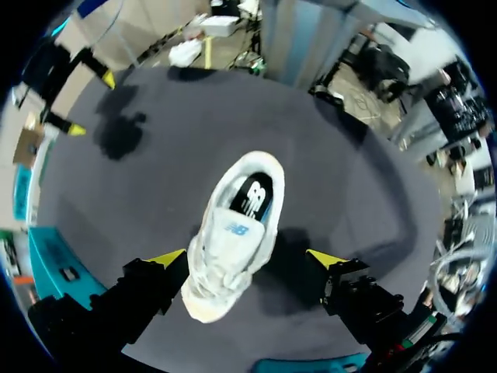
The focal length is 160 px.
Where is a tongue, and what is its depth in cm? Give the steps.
Position in the image: (237, 233)
Opposite edges: (211, 233), (255, 251)
Size in the image = sqrt((255 - 211)**2 + (251 - 233)**2) = 48 px
Actual size ~ 5.6 cm
Distance from the camera = focal length * actual size / size in the image = 160 * 5.6 / 48 = 18.7 cm
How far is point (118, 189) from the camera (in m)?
0.284
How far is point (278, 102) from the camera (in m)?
0.328
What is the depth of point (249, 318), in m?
0.251
